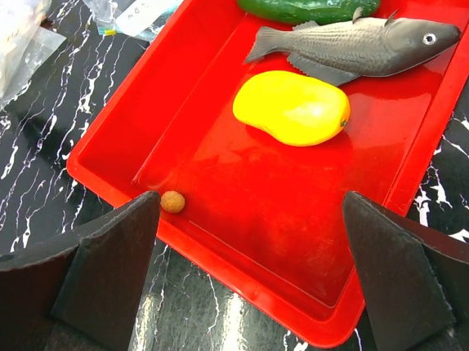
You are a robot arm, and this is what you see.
Looking from the small brown ball in the image, is the fruit at (x=302, y=110) up or down?
A: down B: up
B
Going by the image alone, is the fruit at (x=302, y=110) on the right or the left of the small brown ball?
A: left B: right
B
Is the 3 cm finger gap too small to fit the fruit at (x=302, y=110)?
A: No B: Yes
B
